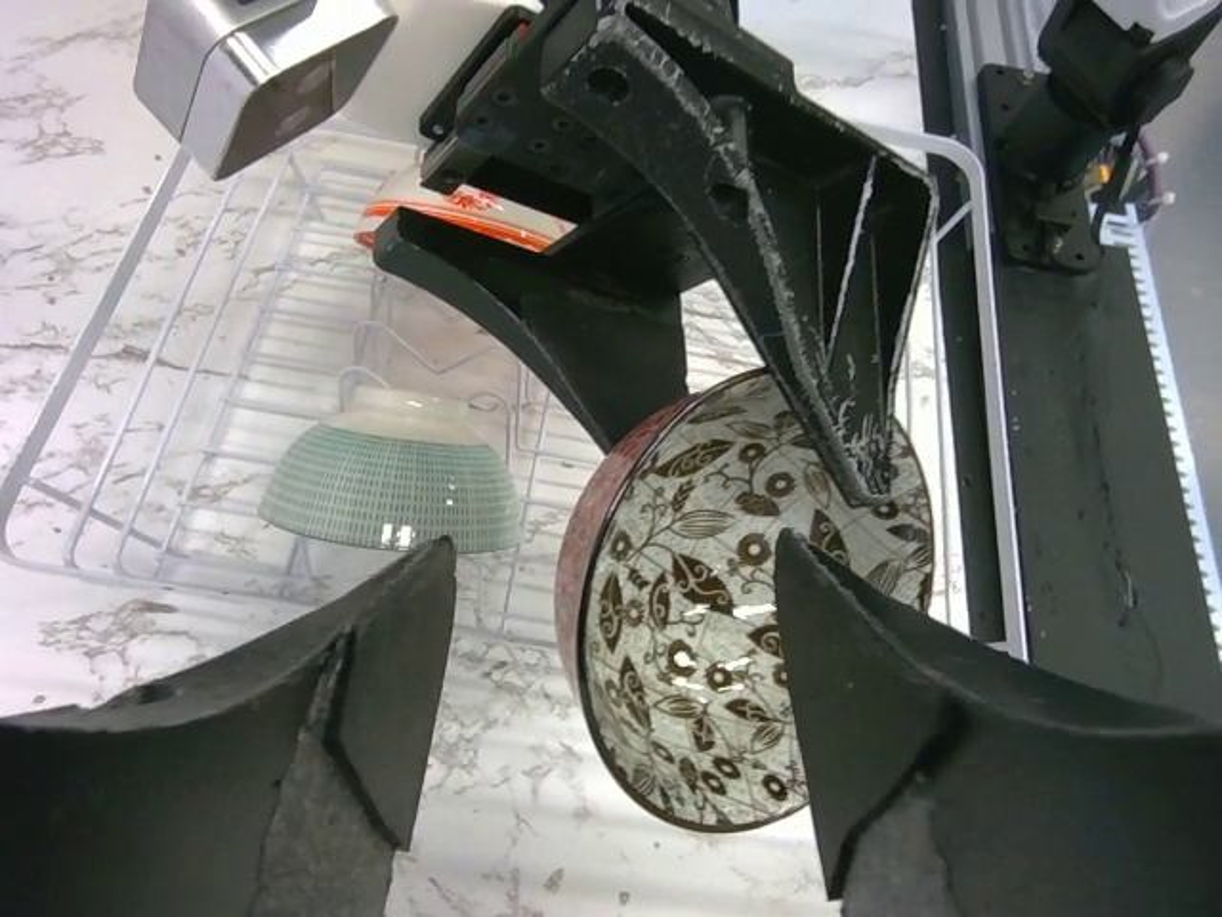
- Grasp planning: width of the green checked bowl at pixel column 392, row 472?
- Around 9.2 centimeters
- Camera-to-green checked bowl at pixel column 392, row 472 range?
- Around 28.7 centimeters
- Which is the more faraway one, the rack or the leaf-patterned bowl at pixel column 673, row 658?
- The rack
